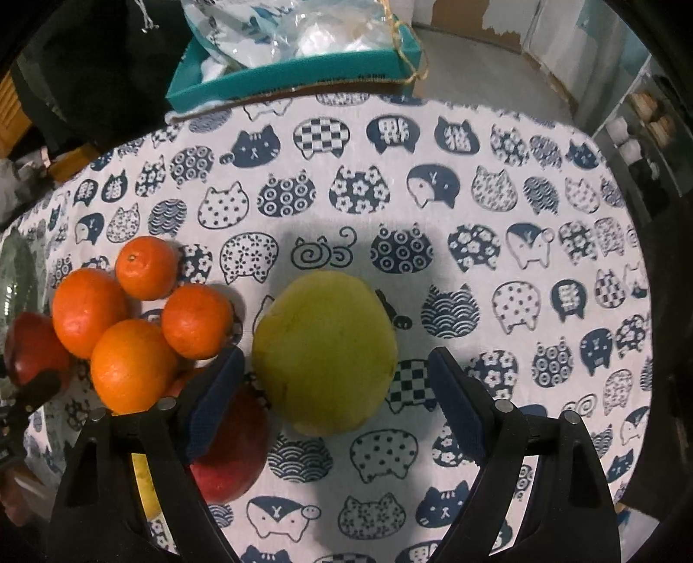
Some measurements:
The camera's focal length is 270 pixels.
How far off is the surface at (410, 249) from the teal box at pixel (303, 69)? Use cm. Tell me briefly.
Somewhere around 27.3 cm.
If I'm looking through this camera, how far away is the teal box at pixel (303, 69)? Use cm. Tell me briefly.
Its depth is about 25.7 cm.
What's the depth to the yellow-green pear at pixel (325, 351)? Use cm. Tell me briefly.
10.1 cm from the camera.
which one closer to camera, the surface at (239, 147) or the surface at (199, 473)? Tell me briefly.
The surface at (199, 473) is closer.
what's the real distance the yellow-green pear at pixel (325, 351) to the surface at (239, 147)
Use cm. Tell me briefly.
Roughly 16.9 cm in a straight line.
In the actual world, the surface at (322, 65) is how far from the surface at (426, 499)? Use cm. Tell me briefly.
43.7 cm
